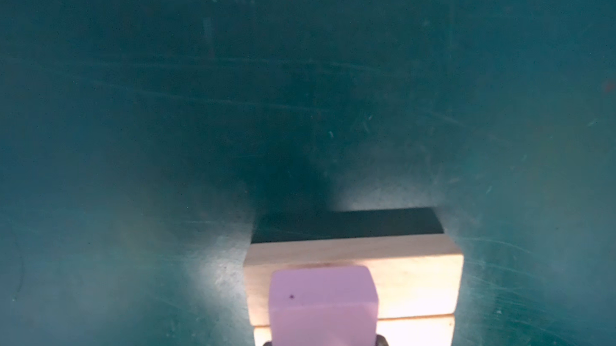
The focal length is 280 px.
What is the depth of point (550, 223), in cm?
11.1
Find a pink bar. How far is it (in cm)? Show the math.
Position in the image: (324, 306)
Endpoints: (272, 341), (375, 341)
Size in the image = 375 − 272 = 103 px
Real size ≈ 2.8 cm
Distance from the camera = focal length × real size ÷ size in the image = 280 × 2.8 ÷ 103 = 7.6 cm
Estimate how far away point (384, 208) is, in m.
0.106
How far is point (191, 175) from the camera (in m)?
0.100
